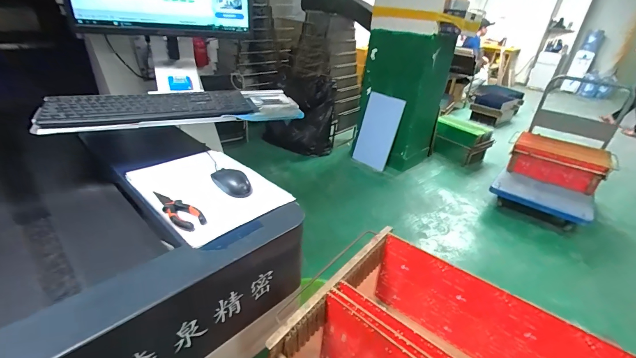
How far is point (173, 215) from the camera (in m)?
0.578
